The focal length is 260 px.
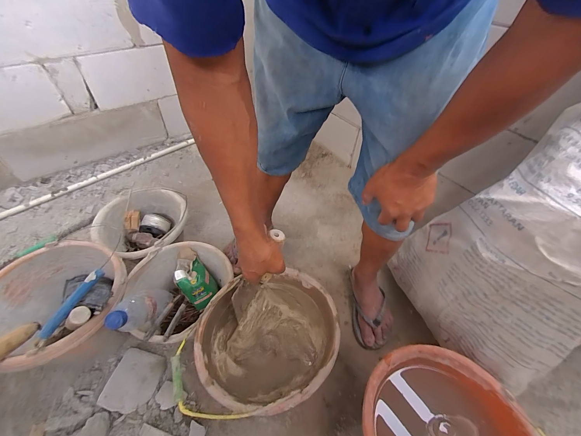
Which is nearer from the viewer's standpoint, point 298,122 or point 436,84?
point 436,84

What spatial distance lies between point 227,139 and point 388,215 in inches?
11.75

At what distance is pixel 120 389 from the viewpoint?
1.831ft

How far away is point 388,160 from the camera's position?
449mm

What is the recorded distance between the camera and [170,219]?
889 mm

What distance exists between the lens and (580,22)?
198mm

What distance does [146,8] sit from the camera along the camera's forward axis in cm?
23.6

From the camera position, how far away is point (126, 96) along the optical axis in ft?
3.604

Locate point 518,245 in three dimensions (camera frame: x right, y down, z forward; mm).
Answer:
(373, 45, 427)

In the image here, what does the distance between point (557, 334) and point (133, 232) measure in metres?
1.033

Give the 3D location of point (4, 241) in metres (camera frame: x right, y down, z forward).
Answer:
(-0.970, 0.081, 0.884)

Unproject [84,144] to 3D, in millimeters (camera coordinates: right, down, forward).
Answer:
(-879, -313, 1111)

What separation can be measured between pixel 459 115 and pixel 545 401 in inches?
30.05

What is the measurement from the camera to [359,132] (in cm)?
108.9

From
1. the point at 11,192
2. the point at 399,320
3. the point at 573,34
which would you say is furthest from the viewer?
the point at 11,192

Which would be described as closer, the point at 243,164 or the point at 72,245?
the point at 243,164

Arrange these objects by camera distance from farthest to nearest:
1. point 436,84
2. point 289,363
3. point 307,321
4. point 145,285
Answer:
point 145,285 → point 307,321 → point 289,363 → point 436,84

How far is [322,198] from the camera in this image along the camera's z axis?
108.7cm

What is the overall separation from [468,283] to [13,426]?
99.4 centimetres

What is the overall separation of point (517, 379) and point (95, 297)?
2.751 ft

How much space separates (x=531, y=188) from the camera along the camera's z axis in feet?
1.415

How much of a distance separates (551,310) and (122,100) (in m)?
1.467
